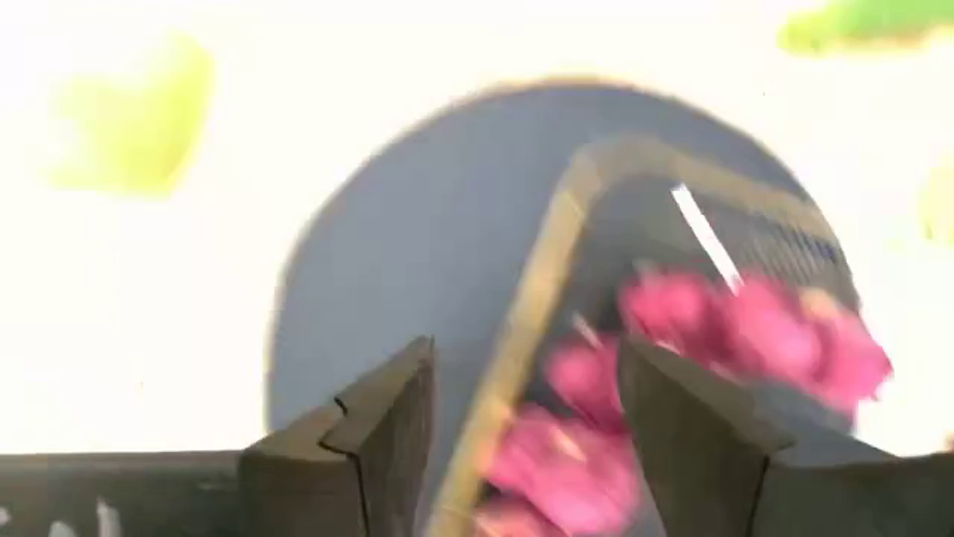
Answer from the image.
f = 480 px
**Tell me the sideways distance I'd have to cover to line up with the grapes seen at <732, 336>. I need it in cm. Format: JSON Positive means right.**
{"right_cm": 10.7}

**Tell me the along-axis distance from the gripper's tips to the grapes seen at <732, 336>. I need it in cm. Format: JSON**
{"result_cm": 10.6}

